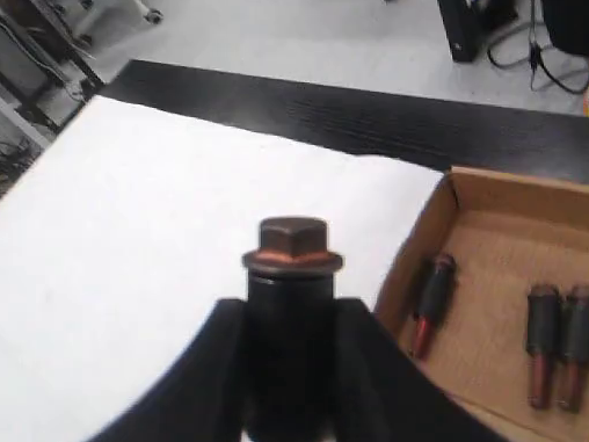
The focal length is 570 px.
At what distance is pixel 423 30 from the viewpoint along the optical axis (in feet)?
5.64

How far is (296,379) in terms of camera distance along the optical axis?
10.7 cm

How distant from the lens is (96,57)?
2.50m

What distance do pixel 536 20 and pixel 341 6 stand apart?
0.69 meters

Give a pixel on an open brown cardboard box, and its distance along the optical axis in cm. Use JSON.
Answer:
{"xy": [517, 197], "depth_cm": 39.2}

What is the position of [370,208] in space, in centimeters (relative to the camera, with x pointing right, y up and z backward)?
(6.1, 1.0, -45.8)

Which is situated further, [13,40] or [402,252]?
[13,40]

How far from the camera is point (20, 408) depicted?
485 millimetres

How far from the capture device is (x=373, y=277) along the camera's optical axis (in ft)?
1.38

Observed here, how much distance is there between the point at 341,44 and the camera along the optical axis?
1844 mm

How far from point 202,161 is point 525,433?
388 millimetres

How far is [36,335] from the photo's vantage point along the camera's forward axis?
52.7cm

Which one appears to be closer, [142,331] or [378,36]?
[142,331]

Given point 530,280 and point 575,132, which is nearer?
point 530,280

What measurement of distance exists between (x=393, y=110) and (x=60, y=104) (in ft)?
6.98

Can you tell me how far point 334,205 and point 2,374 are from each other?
332mm

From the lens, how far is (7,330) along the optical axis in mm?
548

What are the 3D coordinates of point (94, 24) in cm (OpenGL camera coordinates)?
(-96.9, 94.9, -270.0)
